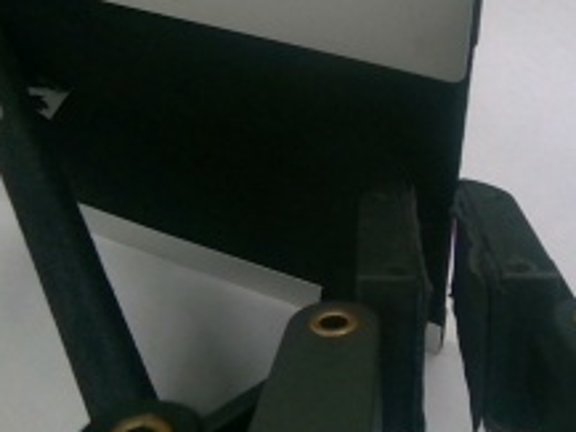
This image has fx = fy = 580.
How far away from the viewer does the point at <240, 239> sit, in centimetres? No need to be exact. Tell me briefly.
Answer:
The camera is separated from the point at <240, 239> by 17 centimetres.
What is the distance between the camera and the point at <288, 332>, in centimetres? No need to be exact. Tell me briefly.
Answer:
The camera sees the point at <288, 332> at a depth of 7 centimetres.
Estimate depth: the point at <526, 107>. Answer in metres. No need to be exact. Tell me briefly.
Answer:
The range from the camera to the point at <526, 107> is 0.27 metres.
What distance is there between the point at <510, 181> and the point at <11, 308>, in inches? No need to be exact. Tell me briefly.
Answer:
Between the point at <510, 181> and the point at <11, 308>, the distance is 8 inches.
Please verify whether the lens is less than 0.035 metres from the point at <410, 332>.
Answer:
No.
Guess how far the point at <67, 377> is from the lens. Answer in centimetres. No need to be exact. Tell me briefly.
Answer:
From where the picture was taken, the point at <67, 377> is about 19 centimetres away.
